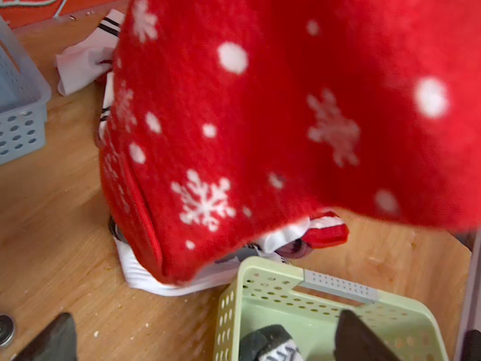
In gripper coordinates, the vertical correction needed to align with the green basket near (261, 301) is 19.3 cm down.
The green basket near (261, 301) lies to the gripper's right.
